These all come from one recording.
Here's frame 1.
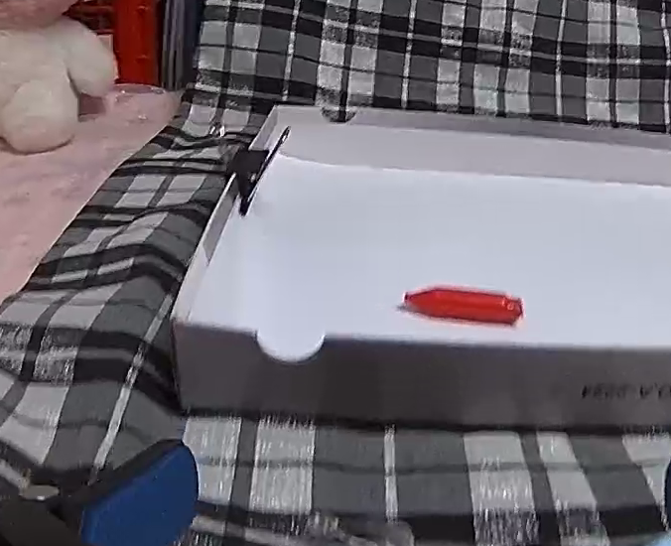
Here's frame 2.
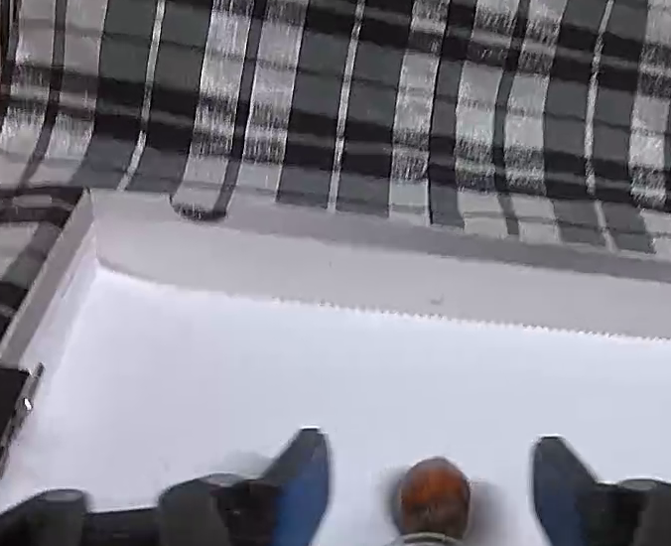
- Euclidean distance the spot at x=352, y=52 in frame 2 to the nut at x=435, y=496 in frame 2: 20 cm
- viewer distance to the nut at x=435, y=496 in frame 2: 17 cm
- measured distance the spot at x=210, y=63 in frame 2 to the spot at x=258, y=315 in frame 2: 12 cm
